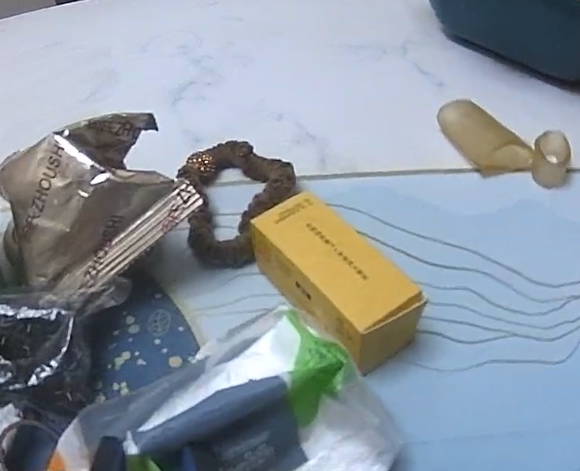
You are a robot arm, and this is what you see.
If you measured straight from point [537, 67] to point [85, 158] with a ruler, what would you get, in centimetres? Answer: 29.4 centimeters.
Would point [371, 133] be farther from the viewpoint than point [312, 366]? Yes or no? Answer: Yes.
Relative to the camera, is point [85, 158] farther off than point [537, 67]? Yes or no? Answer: No.
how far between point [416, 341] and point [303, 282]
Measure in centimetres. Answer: 5.3 centimeters.
